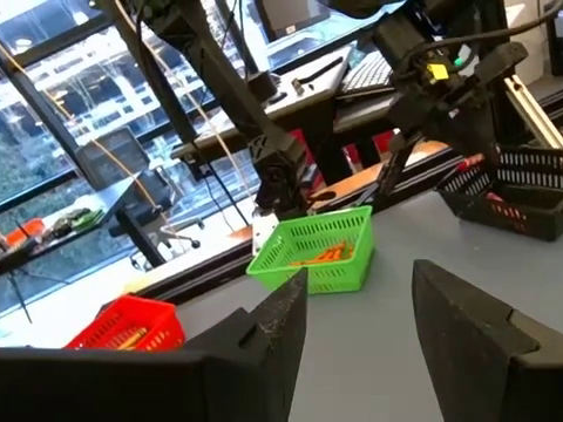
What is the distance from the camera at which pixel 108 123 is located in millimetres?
3075

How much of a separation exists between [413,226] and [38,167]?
3.365 m

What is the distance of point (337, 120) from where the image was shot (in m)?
0.888

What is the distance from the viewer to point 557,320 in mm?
299

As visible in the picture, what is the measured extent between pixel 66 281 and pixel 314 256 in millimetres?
3507

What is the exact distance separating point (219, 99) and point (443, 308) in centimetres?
51.4

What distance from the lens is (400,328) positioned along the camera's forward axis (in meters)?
0.372

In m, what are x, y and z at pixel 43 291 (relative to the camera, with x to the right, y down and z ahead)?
(-2.045, 0.697, 3.462)

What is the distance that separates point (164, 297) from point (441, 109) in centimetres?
50.5

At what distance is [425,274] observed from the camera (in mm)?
90

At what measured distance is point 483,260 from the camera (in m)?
0.395

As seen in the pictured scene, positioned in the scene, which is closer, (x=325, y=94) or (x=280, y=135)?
(x=280, y=135)

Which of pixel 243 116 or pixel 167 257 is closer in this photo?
pixel 243 116

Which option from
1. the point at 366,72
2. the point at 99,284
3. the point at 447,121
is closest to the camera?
the point at 447,121

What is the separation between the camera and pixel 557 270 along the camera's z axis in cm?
34.0

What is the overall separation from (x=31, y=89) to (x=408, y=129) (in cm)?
323.9

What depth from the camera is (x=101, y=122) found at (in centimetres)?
306.4

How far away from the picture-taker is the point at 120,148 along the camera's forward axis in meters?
3.132

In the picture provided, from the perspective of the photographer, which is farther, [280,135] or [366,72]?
[366,72]

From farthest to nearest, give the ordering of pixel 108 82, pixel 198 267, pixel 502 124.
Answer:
pixel 108 82 → pixel 198 267 → pixel 502 124

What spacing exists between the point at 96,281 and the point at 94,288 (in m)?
0.133

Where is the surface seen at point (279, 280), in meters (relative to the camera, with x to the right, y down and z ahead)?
(-0.001, 0.088, 0.481)

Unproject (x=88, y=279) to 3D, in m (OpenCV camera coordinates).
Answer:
(-1.632, 0.585, 3.377)
